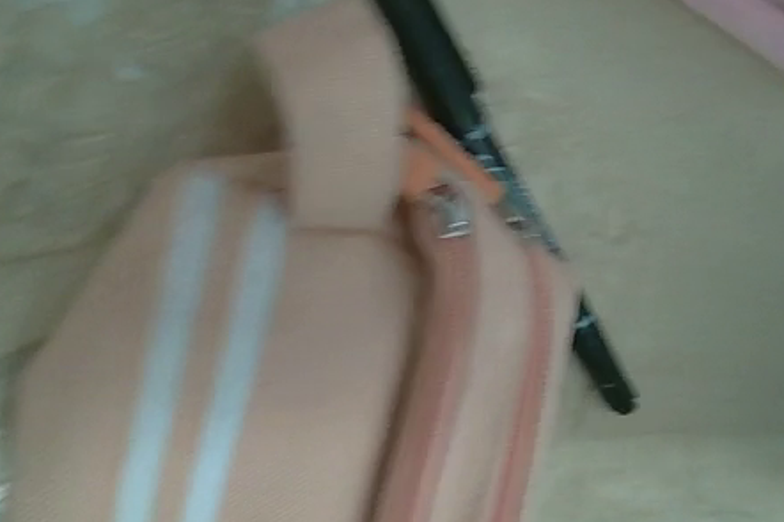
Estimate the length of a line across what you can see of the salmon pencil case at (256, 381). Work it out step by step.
Actual size ≈ 10.9 cm
Edge pixels: (57, 328), (535, 456)
Size in the image = √((535 - 57)² + (456 - 328)²) = 495 px
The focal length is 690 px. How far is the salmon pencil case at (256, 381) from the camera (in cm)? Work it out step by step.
Distance = focal length · actual size / size in the image = 690 · 10.9 / 495 = 15.2 cm
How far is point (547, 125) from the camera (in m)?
0.174
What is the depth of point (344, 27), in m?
0.128
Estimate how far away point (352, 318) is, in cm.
15.8
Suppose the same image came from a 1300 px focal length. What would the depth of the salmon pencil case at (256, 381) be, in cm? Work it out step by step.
Distance = focal length · actual size / size in the image = 1300 · 10.9 / 495 = 28.6 cm
